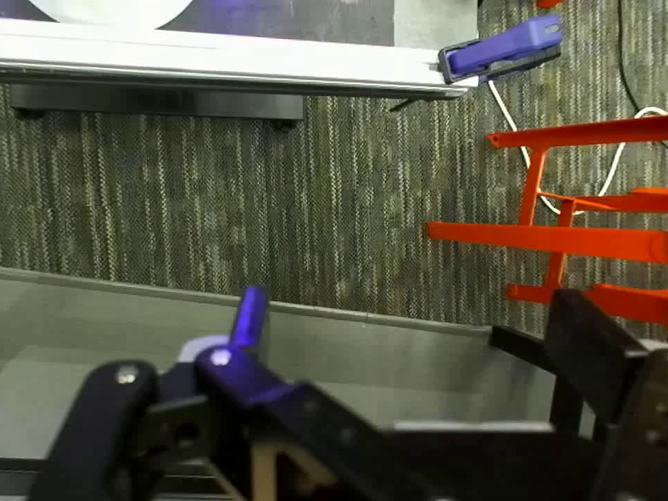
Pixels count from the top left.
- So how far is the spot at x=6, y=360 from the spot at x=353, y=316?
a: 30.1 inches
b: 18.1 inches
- a
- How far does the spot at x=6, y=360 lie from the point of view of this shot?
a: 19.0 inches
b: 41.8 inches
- b
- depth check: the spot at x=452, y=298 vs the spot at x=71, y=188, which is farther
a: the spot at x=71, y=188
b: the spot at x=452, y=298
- b
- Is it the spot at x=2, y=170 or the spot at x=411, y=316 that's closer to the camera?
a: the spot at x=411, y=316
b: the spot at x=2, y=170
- b
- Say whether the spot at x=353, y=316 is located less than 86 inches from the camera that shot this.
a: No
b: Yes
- b
